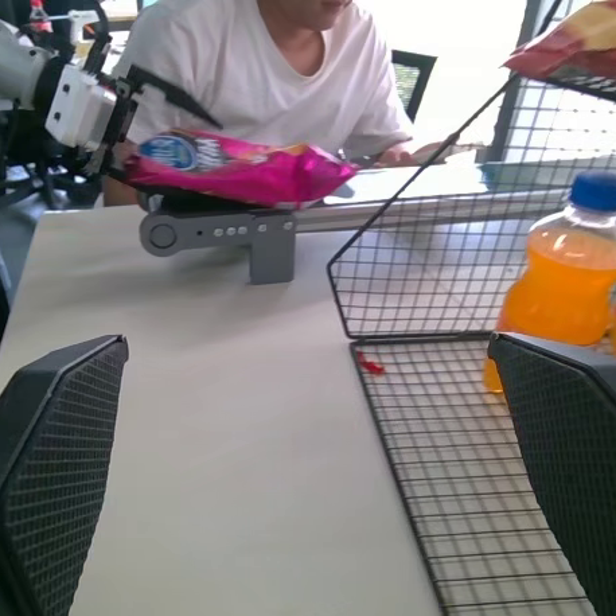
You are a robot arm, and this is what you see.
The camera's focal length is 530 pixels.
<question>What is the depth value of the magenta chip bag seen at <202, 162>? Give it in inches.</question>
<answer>17.1 in</answer>
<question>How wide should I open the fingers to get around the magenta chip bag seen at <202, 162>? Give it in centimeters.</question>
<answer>4.9 cm</answer>
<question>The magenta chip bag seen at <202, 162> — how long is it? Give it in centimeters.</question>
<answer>18.1 cm</answer>
